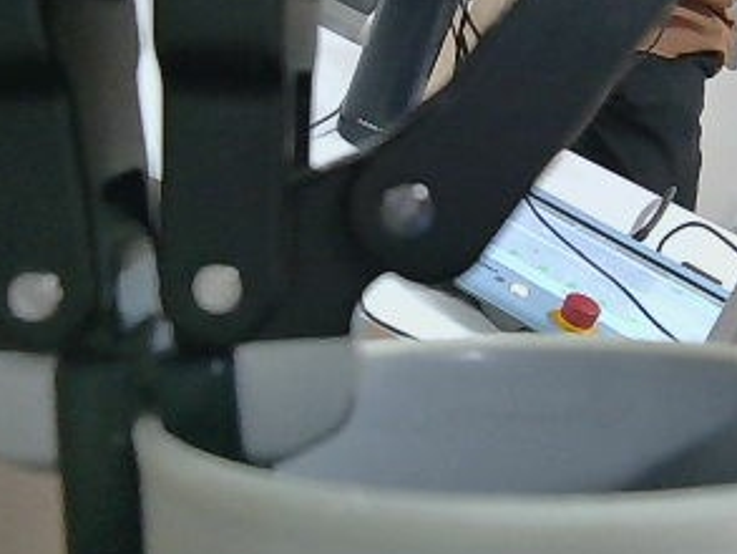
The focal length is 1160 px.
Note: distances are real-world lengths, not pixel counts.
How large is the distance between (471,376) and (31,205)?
70 millimetres

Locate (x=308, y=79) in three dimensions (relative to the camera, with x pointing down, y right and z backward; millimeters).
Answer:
(-20, -6, -115)

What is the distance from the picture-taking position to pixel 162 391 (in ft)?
0.385

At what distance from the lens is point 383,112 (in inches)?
43.37

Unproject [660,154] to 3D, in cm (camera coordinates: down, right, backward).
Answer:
(-15.6, 37.5, -147.1)

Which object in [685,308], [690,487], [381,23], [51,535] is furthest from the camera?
[381,23]

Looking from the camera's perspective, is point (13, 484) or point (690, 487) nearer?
point (690, 487)

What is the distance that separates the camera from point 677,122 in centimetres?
149.7

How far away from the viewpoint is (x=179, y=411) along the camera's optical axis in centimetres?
11.8

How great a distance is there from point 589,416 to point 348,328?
0.057m

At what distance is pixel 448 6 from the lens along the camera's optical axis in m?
1.062

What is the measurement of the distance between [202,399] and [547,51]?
0.158 feet

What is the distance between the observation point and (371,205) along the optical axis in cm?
11.0

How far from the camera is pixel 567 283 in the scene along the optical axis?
94.8 centimetres

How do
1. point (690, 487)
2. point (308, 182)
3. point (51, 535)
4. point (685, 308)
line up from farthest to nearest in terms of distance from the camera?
1. point (685, 308)
2. point (51, 535)
3. point (690, 487)
4. point (308, 182)

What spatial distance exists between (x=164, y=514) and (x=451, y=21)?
3.314 feet

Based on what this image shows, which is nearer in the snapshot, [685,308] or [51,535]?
[51,535]

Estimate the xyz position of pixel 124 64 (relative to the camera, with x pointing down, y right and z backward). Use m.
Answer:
(-0.023, -0.026, -0.126)

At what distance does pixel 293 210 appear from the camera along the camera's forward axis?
0.112m

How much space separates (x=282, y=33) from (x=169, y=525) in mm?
46

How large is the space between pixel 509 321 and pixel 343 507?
80.3cm

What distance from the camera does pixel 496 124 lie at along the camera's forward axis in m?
0.107

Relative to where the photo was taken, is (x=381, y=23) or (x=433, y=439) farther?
(x=381, y=23)
